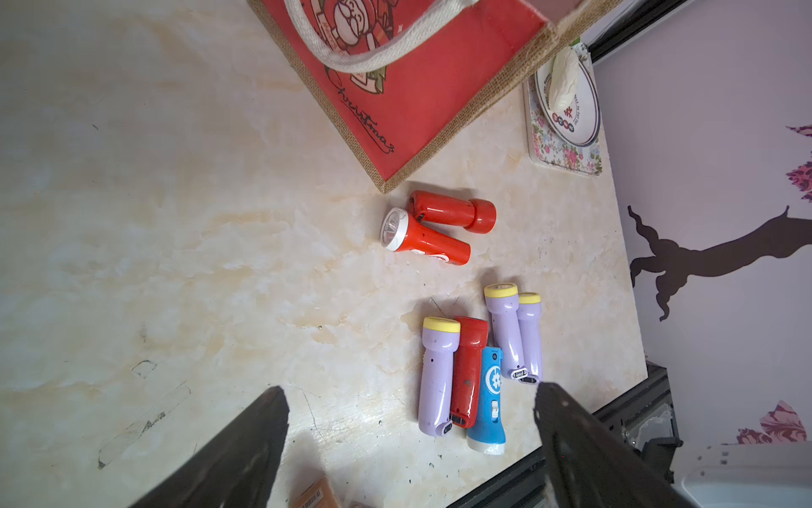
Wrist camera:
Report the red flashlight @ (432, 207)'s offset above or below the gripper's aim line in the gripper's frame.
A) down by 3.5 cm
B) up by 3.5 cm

A

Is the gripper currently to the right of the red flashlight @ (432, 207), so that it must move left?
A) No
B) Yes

A

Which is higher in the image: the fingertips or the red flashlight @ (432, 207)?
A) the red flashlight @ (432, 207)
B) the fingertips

A

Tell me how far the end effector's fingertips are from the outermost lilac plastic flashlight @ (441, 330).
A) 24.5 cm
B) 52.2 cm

A

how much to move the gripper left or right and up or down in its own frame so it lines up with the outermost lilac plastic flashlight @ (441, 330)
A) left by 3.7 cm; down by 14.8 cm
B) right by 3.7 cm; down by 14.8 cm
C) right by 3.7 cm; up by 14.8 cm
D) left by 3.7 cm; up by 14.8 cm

B

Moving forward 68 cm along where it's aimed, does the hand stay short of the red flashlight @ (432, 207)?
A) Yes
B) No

B

